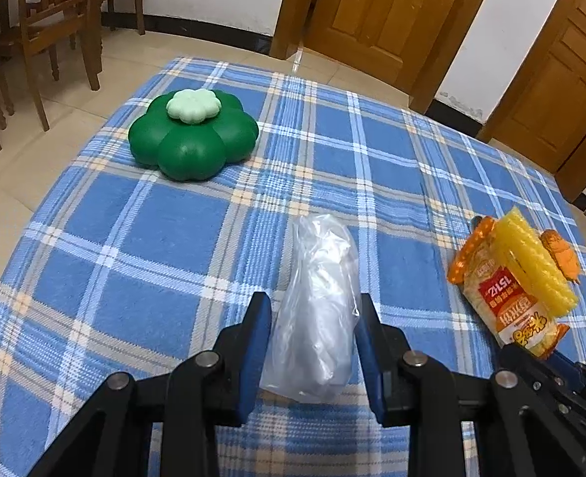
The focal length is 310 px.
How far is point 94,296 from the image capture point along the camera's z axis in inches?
5.46

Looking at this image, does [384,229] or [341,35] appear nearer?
[384,229]

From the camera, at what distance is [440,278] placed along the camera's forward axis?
0.626 ft

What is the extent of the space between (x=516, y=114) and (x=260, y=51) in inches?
66.73

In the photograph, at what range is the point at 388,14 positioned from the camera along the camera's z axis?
4.540 feet

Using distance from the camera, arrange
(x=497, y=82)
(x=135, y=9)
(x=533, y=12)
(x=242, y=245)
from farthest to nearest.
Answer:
1. (x=135, y=9)
2. (x=497, y=82)
3. (x=533, y=12)
4. (x=242, y=245)

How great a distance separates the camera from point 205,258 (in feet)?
0.547

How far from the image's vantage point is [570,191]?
1.490 metres

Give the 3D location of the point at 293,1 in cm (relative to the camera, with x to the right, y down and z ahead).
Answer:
(-2.3, -127.7, 130.1)

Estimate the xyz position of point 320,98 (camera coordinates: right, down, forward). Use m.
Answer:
(0.027, -0.146, 0.295)

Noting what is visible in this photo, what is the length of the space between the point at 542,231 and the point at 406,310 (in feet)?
0.744

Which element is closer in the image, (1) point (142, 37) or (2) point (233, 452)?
(2) point (233, 452)

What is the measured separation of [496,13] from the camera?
0.953 metres

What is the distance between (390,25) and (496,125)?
875mm

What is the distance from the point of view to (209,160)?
187mm

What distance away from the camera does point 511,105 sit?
1.301 metres

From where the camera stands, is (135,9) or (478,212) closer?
(478,212)

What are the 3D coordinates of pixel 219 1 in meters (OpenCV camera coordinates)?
(-0.472, -1.389, 1.384)

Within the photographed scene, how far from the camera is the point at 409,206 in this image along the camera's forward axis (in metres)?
0.225

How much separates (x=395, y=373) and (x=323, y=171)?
178 millimetres

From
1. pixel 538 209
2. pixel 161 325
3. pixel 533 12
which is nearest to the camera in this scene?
pixel 161 325

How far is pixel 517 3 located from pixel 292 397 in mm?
1791

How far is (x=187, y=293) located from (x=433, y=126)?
323 mm
